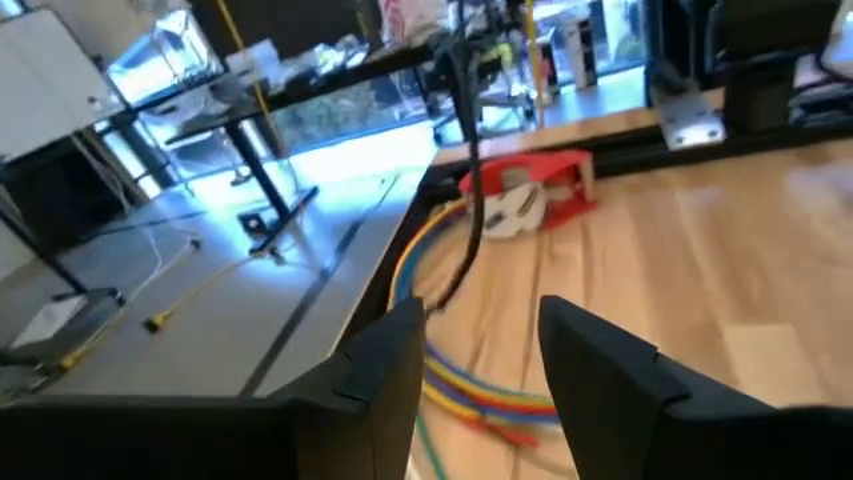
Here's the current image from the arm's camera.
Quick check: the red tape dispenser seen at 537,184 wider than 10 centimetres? no
